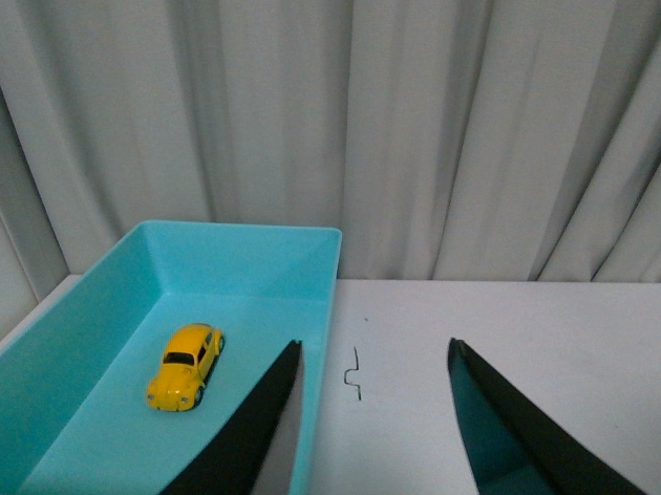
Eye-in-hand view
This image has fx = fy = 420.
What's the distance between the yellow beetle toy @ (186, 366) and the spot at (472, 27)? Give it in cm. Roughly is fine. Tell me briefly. The distance is about 42 cm.
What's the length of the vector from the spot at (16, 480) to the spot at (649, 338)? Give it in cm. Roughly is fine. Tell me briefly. approx 64 cm
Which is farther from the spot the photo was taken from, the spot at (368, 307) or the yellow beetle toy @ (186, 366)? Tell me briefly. The spot at (368, 307), I'd say.
